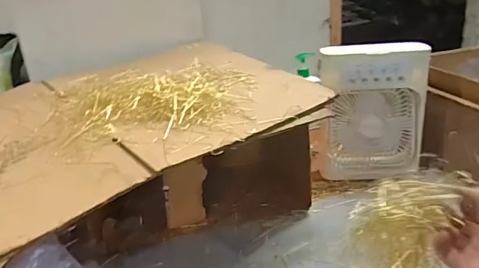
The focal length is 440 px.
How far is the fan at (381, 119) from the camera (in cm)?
85.0
